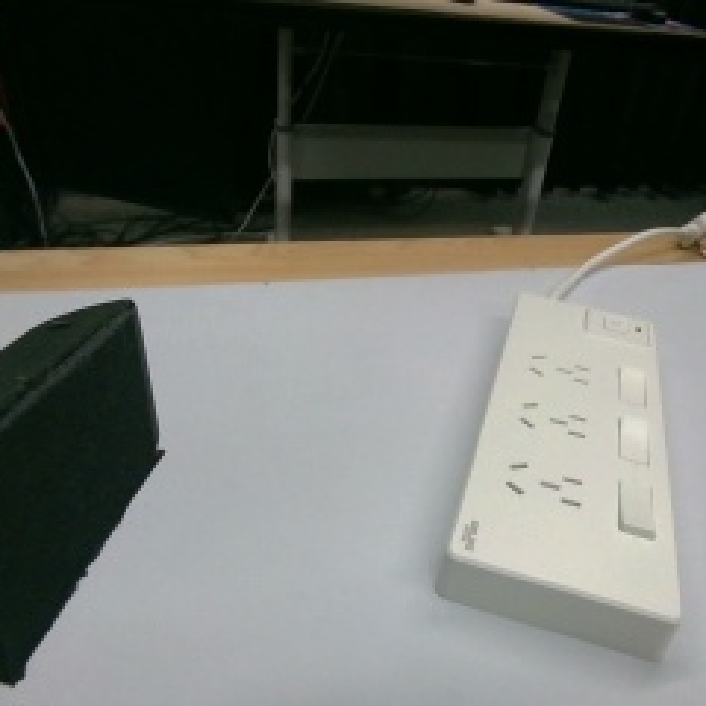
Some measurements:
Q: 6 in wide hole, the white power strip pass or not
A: Yes.
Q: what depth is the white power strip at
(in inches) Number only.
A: 9.5
